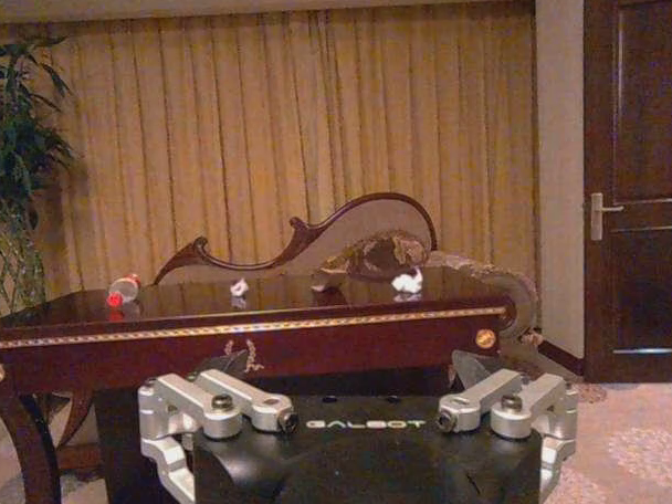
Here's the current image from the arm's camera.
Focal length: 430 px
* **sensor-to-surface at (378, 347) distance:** 0.95 metres
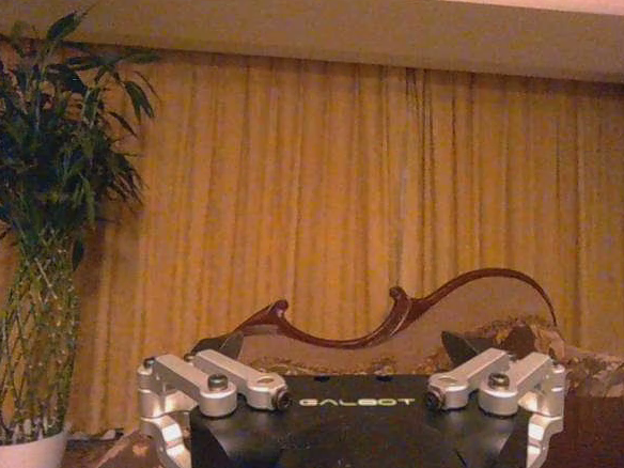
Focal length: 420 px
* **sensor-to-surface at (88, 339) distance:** 2.40 metres
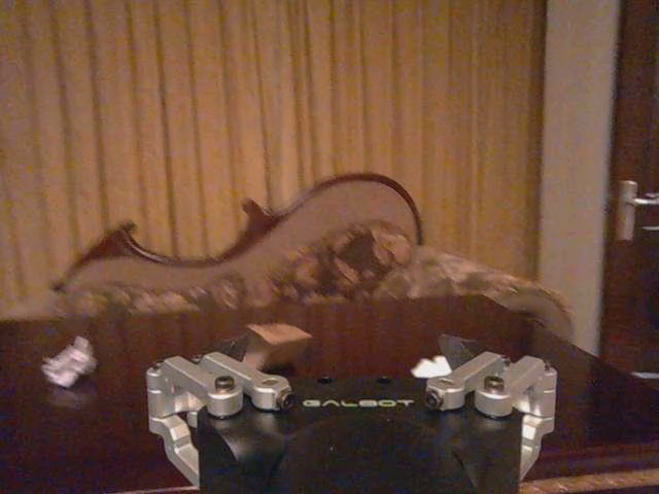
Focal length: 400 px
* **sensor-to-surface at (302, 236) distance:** 1.82 metres
